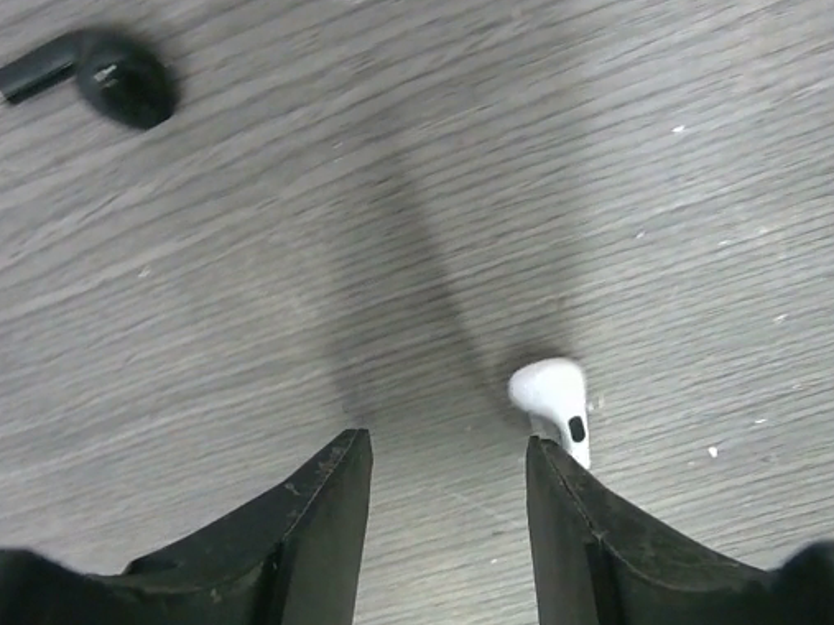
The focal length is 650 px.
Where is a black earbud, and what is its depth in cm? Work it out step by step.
Pixel: (122, 78)
Endpoints: (18, 59), (174, 89)
Size in the image = √((174 - 18)² + (89 - 59)²) = 159 px
Actual size ≈ 2.7 cm
Depth = focal length · actual size / size in the image = 650 · 2.7 / 159 = 11.0 cm
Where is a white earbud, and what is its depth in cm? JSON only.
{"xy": [546, 387], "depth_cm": 14.5}
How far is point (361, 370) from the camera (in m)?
0.147
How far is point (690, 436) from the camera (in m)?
0.157
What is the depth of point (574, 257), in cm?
13.5
